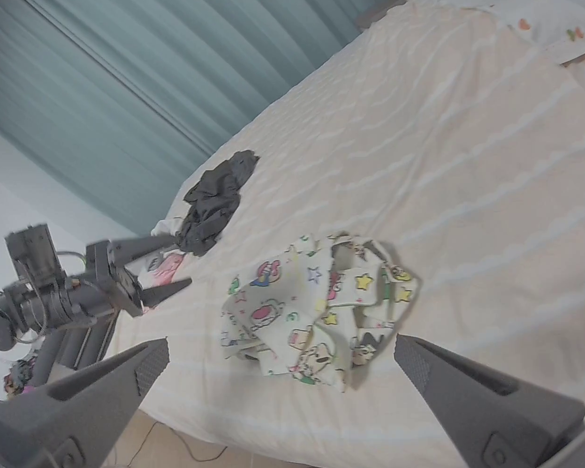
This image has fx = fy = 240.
[INFO] range to the surface at (192, 138): 67.5 inches
[INFO] farther object (the surface at (124, 80) | the surface at (119, 28)): the surface at (124, 80)
[INFO] depth at the surface at (243, 247): 23.6 inches
[INFO] the surface at (248, 43) distance from viewpoint: 48.6 inches
[INFO] distance from camera to the surface at (427, 76): 14.6 inches
[INFO] the surface at (243, 247) to the surface at (427, 76) dist: 21.7 inches
[INFO] distance camera to the surface at (381, 324): 10.2 inches
[INFO] true distance the surface at (248, 43) to the surface at (192, 138): 32.7 inches
